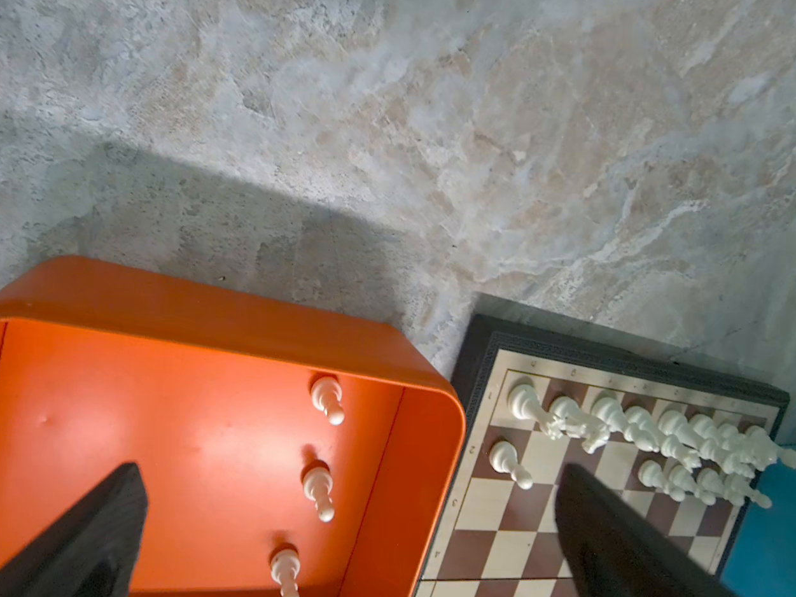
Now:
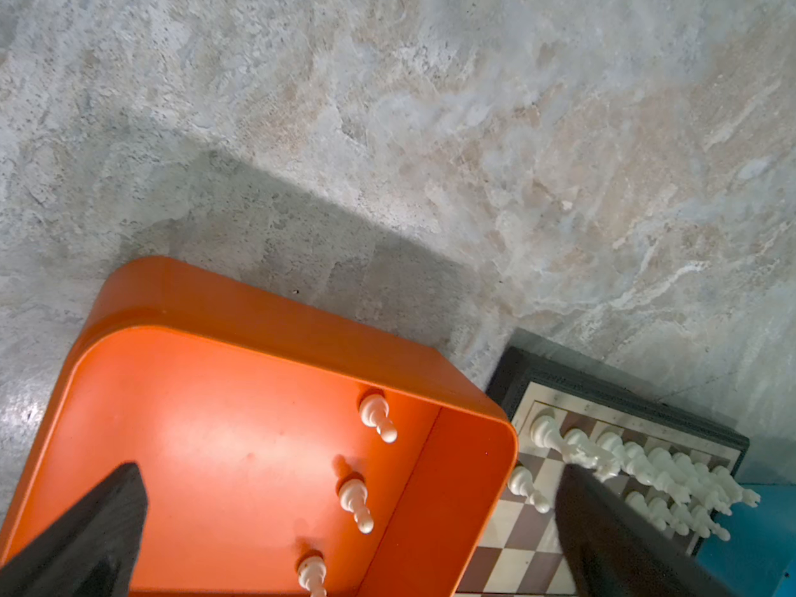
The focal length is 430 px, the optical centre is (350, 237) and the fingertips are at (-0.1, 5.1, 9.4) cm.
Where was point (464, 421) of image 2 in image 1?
[429, 398]
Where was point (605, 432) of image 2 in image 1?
[600, 398]
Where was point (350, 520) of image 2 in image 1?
[314, 510]
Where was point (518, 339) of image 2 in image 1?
[485, 306]
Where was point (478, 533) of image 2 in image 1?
[446, 518]
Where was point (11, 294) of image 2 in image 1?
out of view
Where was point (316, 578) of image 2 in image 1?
[288, 573]
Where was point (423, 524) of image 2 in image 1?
[399, 509]
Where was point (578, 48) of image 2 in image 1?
out of view
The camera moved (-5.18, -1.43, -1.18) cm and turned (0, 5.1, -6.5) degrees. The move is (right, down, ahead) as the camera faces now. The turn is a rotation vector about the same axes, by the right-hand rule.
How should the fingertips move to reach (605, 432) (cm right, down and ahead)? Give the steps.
In image 1: (600, 398)
Lens distortion: small
Without the rotation = (600, 398) rotated by (0, -5.1, 6.5) degrees = (533, 415)
Parallax in x = 533 - 605 = -72 px
Pixels from centre = 533 - 350 = 183 px
Depth = (focal length * move right - pixels from centre * move ahead) / parallax = (430 * (-5.18) - 183 * (-1.18)) / (-72) = (-2227.4 - (-215.94)) / (-72) = -2011.46 / (-72) = 27.9 cm
Right of the camera ~ 16.6 cm
Down from the camera ~ 11.8 cm
From the fingertips = (right, down, depth) - fingertips = (16.6, 11.8, 27.9) - (-0.1, 5.1, 9.4) = (16.7, 6.7, 18.5) cm
Between the fingers? no
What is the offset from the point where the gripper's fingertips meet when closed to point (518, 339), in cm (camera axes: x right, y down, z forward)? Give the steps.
In image 1: (485, 306)
Lens distortion: small
Without the rotation = (485, 306) rotated by (0, -5.1, 6.5) degrees = (436, 317)
Parallax in x = 436 - 518 = -82 px
Pixels from centre = 436 - 350 = 86 px
Depth = (focal length * move right - pixels from centre * move ahead) / parallax = (430 * (-5.18) - 86 * (-1.18)) / (-82) = (-2227.4 - (-101.48)) / (-82) = -2125.92 / (-82) = 25.9 cm
Right of the camera ~ 10.2 cm
Down from the camera ~ 5.8 cm
From the fingertips = (right, down, depth) - fingertips = (10.2, 5.8, 25.9) - (-0.1, 5.1, 9.4) = (10.3, 0.7, 16.5) cm
Between the fingers? no
